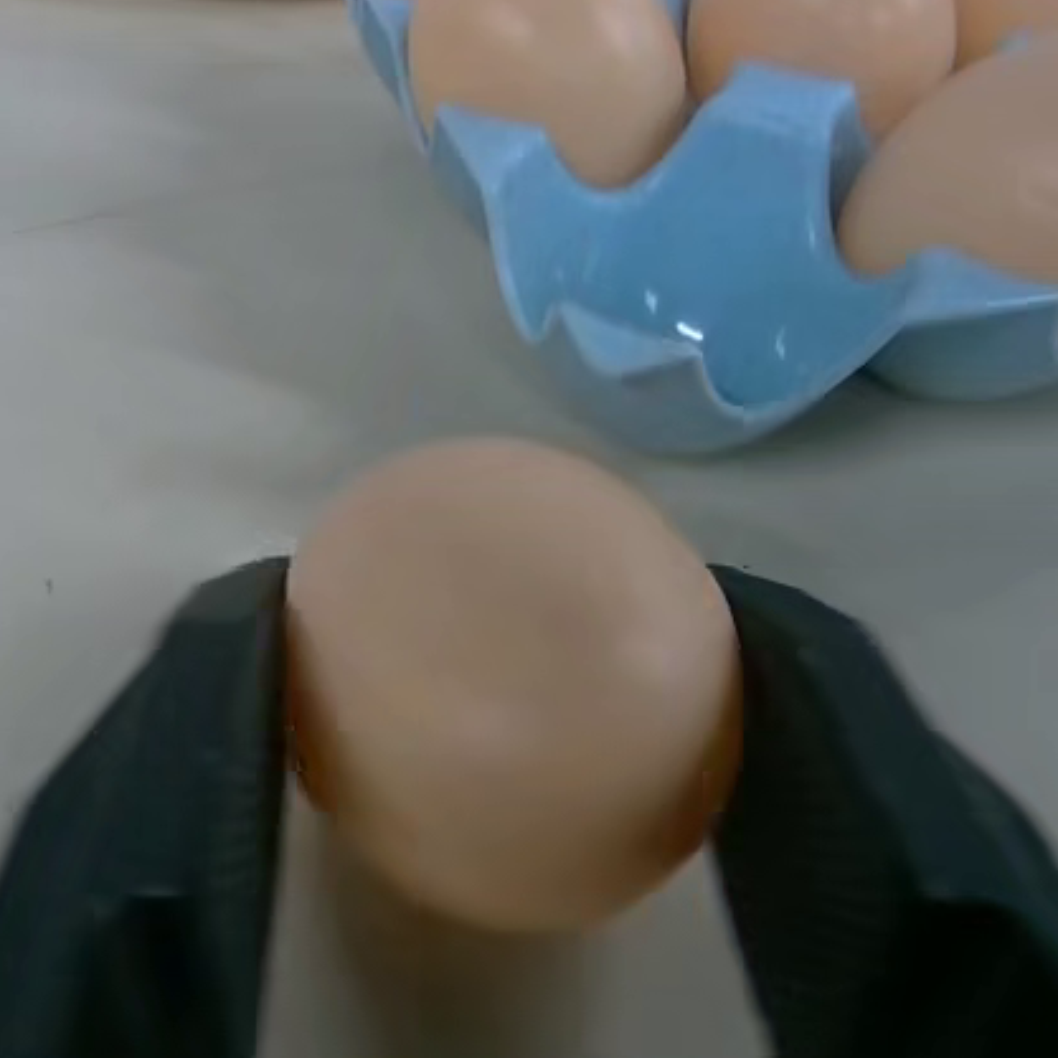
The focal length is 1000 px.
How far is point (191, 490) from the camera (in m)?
0.13
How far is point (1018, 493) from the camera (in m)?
0.13
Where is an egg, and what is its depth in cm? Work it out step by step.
Pixel: (511, 640)
Opposite edges: (287, 686), (739, 686)
Size in the image = 739 - 287 = 452 px
Real size ≈ 3.7 cm
Distance from the camera = focal length * real size / size in the image = 1000 * 3.7 / 452 = 8.2 cm
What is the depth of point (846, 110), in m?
0.13
